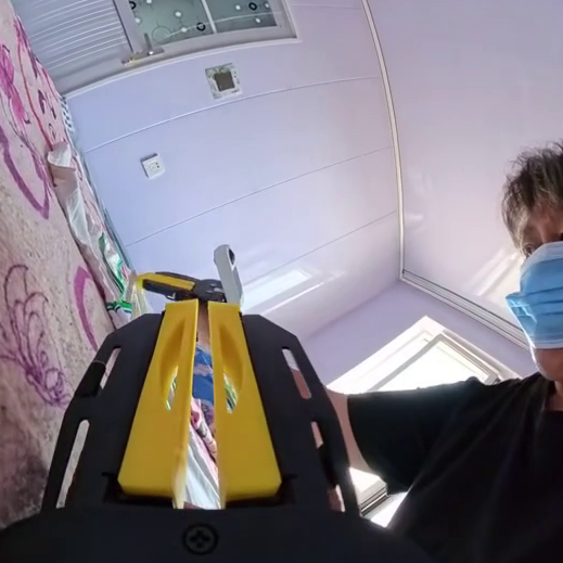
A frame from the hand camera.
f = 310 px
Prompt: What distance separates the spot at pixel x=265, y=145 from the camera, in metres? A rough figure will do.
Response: The spot at pixel x=265, y=145 sits about 2.44 metres away.

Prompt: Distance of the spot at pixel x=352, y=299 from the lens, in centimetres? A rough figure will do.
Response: It's roughly 355 centimetres from the lens.

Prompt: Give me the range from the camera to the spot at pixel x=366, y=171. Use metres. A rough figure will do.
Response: I'd estimate 3.06 metres.

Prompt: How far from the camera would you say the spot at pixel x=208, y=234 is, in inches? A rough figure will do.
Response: Looks like 96 inches.

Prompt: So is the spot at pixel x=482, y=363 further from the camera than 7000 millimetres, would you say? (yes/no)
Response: No.

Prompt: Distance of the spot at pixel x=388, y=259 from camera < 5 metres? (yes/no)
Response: Yes.

